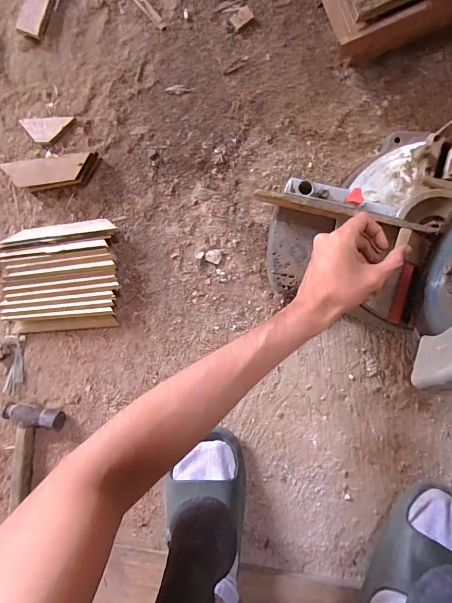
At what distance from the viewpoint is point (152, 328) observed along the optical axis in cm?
52.5

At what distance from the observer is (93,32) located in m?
0.519

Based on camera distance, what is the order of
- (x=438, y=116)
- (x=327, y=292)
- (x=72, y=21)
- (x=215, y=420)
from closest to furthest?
(x=215, y=420)
(x=327, y=292)
(x=438, y=116)
(x=72, y=21)

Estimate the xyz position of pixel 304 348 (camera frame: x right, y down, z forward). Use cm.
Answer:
(11.1, 6.6, 50.6)

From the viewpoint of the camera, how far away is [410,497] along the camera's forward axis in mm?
489

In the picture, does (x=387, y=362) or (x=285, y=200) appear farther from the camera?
(x=387, y=362)

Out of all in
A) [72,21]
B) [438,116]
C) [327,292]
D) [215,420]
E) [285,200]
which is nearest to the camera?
[215,420]

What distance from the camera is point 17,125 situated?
536 millimetres

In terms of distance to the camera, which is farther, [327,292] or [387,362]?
[387,362]

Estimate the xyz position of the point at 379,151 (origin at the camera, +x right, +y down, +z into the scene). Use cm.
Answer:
(20.3, -19.9, 47.3)

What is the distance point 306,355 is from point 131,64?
1.594 feet

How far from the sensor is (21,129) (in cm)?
53.3

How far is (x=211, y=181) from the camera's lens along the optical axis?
504 millimetres

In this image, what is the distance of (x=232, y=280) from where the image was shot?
50.8 centimetres

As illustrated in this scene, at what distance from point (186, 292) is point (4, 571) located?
0.372m

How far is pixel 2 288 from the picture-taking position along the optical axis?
0.531 metres

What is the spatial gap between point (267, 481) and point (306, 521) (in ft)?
0.257

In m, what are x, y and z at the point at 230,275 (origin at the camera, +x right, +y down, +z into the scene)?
(0.007, -0.038, 0.508)

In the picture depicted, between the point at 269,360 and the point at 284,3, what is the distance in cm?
48.3

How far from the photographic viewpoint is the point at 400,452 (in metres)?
0.495

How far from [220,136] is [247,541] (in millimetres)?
580

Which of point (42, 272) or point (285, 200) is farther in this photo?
point (42, 272)

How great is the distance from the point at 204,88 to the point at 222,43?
0.062 m
